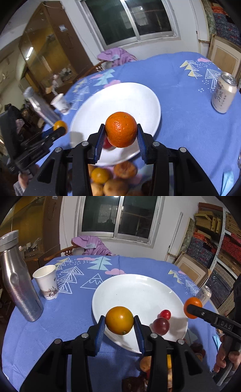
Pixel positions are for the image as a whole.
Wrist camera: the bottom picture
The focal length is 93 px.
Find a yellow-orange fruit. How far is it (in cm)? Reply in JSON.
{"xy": [119, 319], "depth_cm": 10.3}
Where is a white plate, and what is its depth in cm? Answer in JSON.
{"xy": [135, 286], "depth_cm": 30.3}
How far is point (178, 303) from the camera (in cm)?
24.5
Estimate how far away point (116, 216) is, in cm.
96.9
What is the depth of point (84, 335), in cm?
7.4
